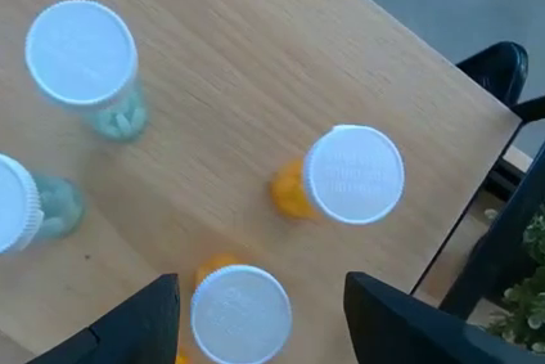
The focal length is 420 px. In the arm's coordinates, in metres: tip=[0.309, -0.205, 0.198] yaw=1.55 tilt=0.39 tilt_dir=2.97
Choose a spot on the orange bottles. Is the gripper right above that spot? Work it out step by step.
Orange bottles: pixel (242, 317)
Going straight down, the gripper lands at: (269, 289)
Offset right in the image ≈ -0.007 m
Offset up in the image ≈ -0.007 m
Image right, in the arm's axes = (cos(yaw), sin(yaw)) = (cos(1.55), sin(1.55)) = (0.021, 1.000)
Image up, in the arm's axes = (-sin(yaw), cos(yaw)) = (-1.000, 0.021)
Move = offset right × image right + offset up × image up = -0.007 × (0.021, 1.000) + (-0.007) × (-1.000, 0.021) = (0.007, -0.007) m
Target = tip + move = (0.309, -0.205) + (0.007, -0.007) = (0.316, -0.212) m
Length of the move = √(0.007² + (-0.007)²) = 0.010 m
Lined up (within 0.02 m)? 0.010 < 0.02, so yes
